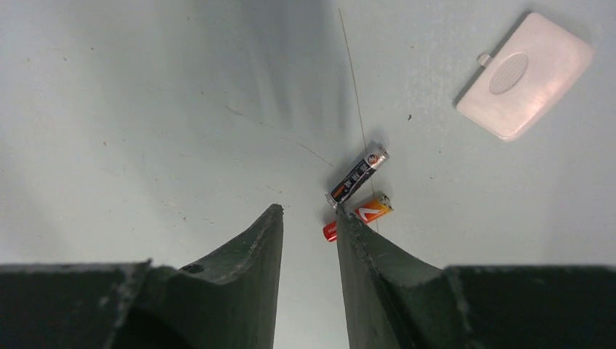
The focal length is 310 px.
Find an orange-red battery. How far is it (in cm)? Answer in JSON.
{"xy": [377, 207], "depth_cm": 17.6}
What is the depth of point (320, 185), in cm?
18.3
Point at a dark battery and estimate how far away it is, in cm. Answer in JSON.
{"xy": [377, 155], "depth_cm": 16.3}
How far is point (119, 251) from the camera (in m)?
0.23
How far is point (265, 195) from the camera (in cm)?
19.2
